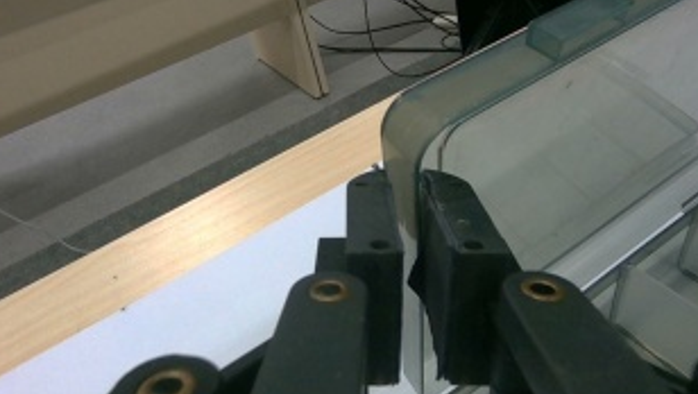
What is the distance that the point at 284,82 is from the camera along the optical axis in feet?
6.367

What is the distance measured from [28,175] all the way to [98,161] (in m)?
0.277

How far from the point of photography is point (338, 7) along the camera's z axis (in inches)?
93.36

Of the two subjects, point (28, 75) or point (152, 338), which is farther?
point (28, 75)

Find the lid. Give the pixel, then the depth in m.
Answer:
(588, 134), 0.173 m

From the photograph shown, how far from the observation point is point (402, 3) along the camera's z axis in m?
2.230

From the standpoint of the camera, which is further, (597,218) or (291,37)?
(291,37)

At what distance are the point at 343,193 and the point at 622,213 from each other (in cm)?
17.0

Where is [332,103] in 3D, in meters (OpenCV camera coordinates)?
(-0.059, -0.335, 1.734)

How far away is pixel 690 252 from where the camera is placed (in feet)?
0.739

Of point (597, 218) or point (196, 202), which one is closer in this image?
point (597, 218)

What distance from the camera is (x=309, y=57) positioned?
1681 mm

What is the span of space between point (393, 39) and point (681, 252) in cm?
190.7

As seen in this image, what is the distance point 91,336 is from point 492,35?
4.340ft

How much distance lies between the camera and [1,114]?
1305mm

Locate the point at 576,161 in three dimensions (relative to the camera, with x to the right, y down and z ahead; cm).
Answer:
(8.5, -1.3, 18.0)

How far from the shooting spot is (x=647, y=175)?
0.716 ft

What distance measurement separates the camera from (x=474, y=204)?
90 millimetres
